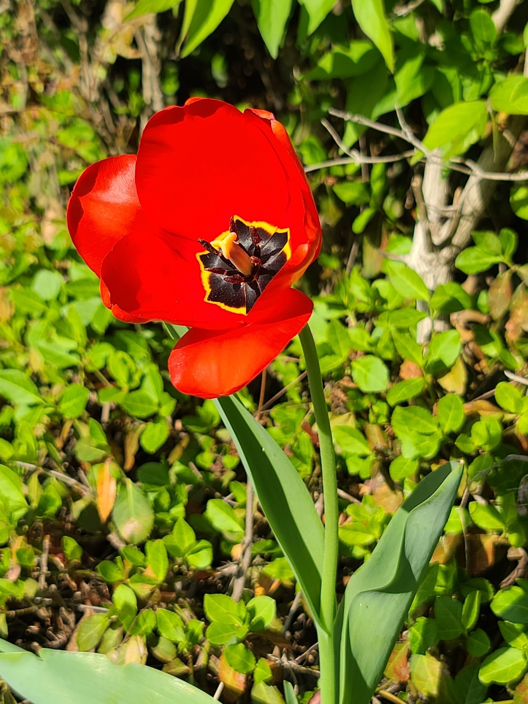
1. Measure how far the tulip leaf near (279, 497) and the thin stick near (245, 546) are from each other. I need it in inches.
Approx. 4.0 inches.
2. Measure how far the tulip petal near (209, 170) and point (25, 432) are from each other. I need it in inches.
Approx. 8.1 inches.
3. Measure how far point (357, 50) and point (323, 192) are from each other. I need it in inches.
Approx. 5.2 inches.
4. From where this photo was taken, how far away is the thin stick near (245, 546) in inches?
Approx. 18.2 inches.
